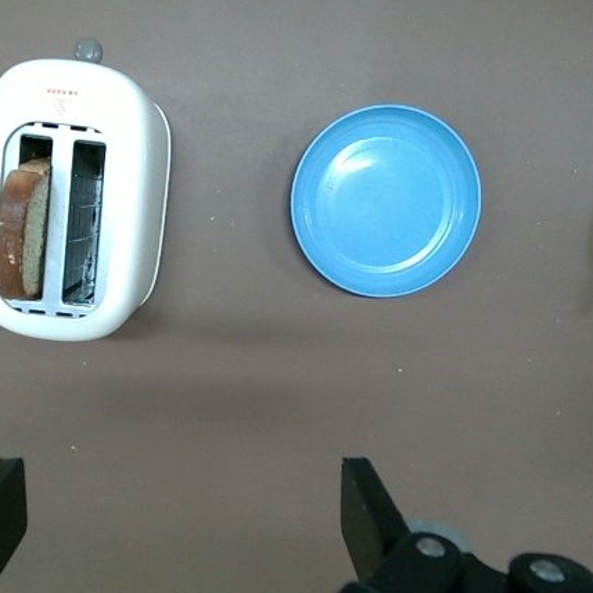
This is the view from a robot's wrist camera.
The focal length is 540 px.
Operator: In this picture, the slice at [22, 201] is left of the gripper or right?
Robot: Looks like left.
Operator: How far forward must the end effector still travel before its fingertips draw level with the slice at [22, 201]?
Robot: 216 millimetres along the approach axis.
Operator: the move, not forward, that aims the claw at the toaster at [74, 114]?
Robot: Adjust 99 millimetres left and 155 millimetres up.
